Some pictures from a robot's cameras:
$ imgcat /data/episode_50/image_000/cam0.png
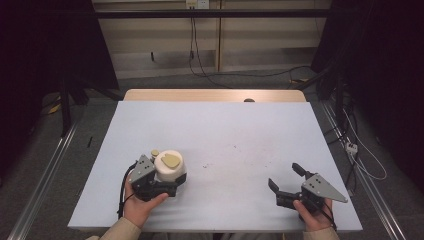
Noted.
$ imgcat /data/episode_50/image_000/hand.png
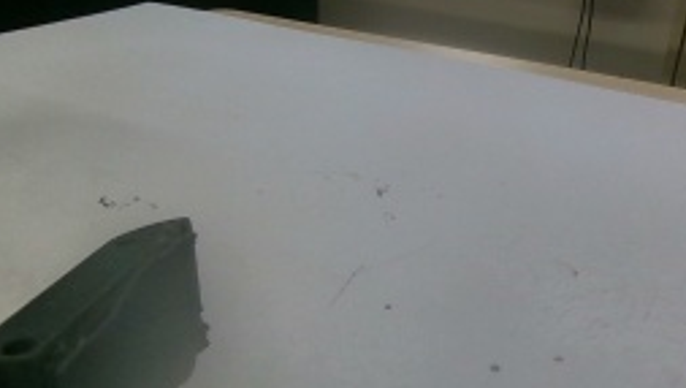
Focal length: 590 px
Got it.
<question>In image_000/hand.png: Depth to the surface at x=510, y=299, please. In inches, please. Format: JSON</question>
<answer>{"estimate_in": 8.6}</answer>
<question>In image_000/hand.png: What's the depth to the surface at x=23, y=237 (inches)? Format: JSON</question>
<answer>{"estimate_in": 10.7}</answer>
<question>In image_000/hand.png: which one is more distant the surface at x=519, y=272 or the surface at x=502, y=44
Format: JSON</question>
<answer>{"estimate": "surface at x=502, y=44"}</answer>
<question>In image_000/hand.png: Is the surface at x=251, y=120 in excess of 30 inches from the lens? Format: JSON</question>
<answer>{"estimate": false}</answer>
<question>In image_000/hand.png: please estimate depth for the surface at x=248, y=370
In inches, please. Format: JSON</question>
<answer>{"estimate_in": 7.6}</answer>
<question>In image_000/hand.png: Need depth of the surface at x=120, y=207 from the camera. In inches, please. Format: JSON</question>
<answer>{"estimate_in": 11.4}</answer>
